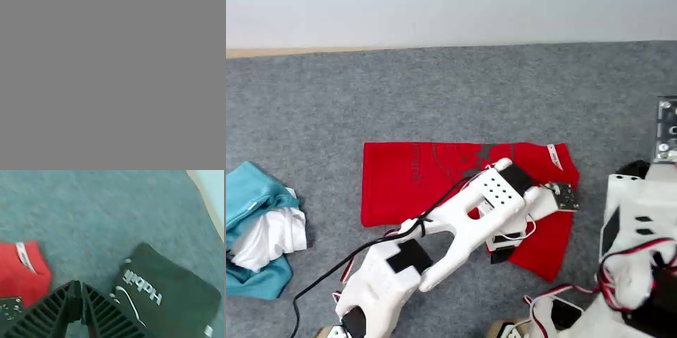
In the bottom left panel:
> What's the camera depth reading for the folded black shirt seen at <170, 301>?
Maybe 40.4 cm.
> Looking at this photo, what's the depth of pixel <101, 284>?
Depth: 41.4 cm.
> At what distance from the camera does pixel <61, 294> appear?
12.3 cm, roughly.
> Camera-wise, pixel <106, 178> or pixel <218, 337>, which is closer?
Pixel <218, 337>.
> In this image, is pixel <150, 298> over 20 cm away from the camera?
yes
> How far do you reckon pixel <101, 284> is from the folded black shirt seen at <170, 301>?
Somewhere around 10.9 cm.
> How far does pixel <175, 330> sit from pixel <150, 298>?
About 5.6 cm apart.
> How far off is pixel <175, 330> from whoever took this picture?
38.0 cm from the camera.
